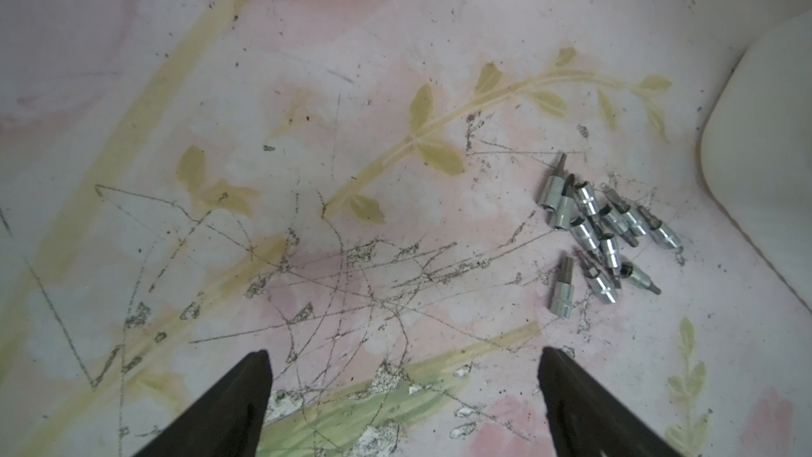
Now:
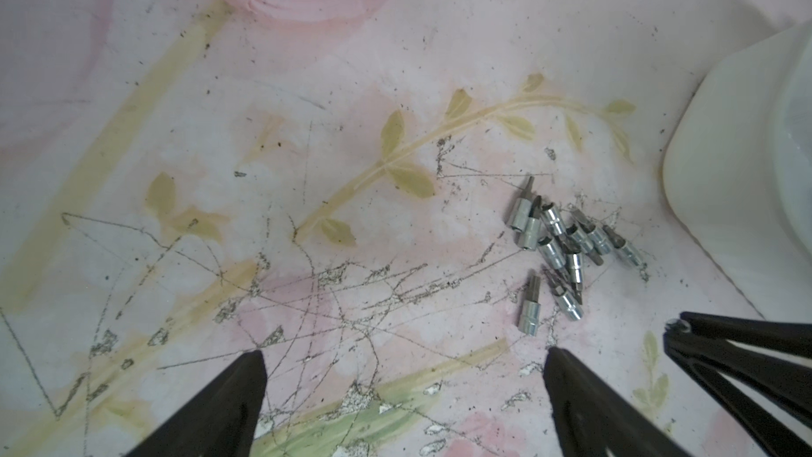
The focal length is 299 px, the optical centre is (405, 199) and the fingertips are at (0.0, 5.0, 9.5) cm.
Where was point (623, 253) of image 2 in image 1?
[659, 236]
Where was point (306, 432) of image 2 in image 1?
[336, 411]
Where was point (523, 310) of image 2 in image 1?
[555, 292]
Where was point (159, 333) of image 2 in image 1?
[191, 308]
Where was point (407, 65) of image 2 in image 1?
[435, 38]
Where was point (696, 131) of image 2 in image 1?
[738, 107]
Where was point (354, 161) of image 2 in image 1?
[383, 136]
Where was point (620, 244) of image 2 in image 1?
[656, 226]
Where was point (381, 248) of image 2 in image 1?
[410, 226]
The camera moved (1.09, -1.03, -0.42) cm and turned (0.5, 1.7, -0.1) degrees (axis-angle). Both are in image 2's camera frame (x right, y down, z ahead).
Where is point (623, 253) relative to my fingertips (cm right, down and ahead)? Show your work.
In image 1: (659, 236)
Lens distortion: small
Corrected for the turn = (659, 236) rotated by (-0.5, -1.7, 0.1) degrees = (644, 238)
Disparity in x = 644 - 623 = 21 px
Pixels from centre = 644 - 405 = 239 px
Depth = (focal length * move right - pixels from centre * move ahead) / disparity = (299 * 1.09 - 239 * (-0.42)) / 21 = (325.91 - (-100.38)) / 21 = 426.29 / 21 = 20.3 cm
Right of the camera: about 14.9 cm
Down from the camera: about 3.4 cm
From the fingertips = (right, down, depth) - fingertips = (14.9, 3.4, 20.3) - (0.0, 5.0, 9.5) = (14.9, -1.6, 10.8) cm
Between the fingers? no
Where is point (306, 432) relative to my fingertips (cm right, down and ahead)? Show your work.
In image 1: (336, 411)
Lens distortion: small
Corrected for the turn = (336, 411) rotated by (-0.5, -1.7, 0.1) degrees = (326, 416)
Disparity in x = 326 - 306 = 20 px
Pixels from centre = 326 - 405 = -79 px
Depth = (focal length * move right - pixels from centre * move ahead) / disparity = (299 * 1.09 - (-79) * (-0.42)) / 20 = (325.91 - 33.18) / 20 = 292.73 / 20 = 14.6 cm
Right of the camera: about -4.9 cm
Down from the camera: about 10.6 cm
From the fingertips = (right, down, depth) - fingertips = (-4.9, 10.6, 14.6) - (0.0, 5.0, 9.5) = (-4.9, 5.6, 5.1) cm
Between the fingers? no
